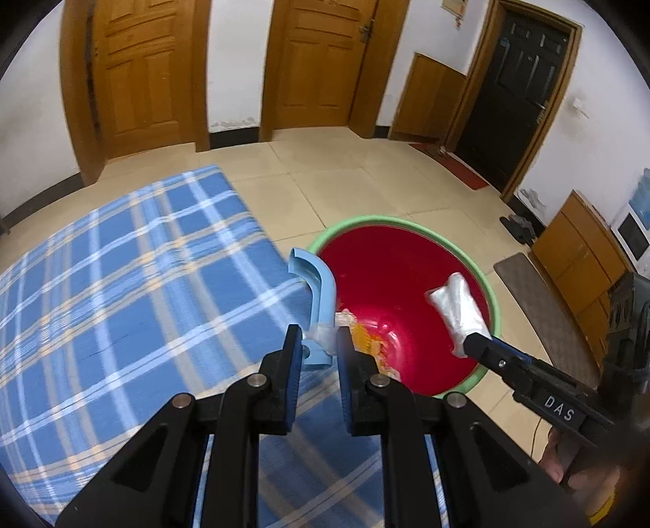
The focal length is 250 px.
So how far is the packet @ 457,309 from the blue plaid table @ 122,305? The distance is about 0.29 metres.
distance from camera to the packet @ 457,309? About 0.19 metres from the camera.
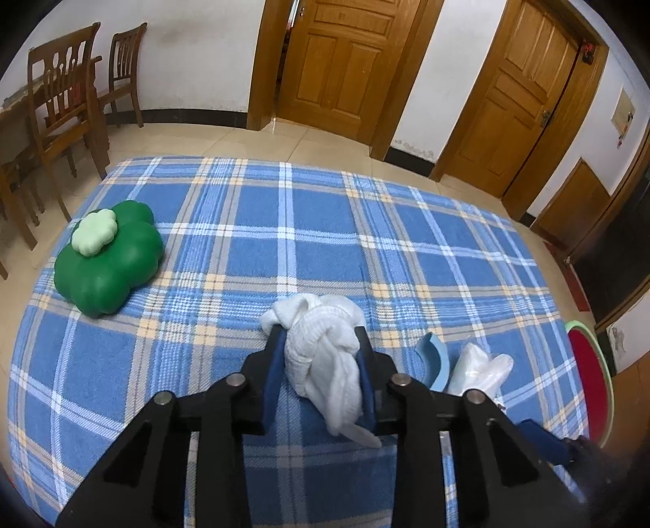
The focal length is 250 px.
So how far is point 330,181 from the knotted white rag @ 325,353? The distance is about 0.19 metres.
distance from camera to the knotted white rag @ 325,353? About 0.10 metres from the camera.
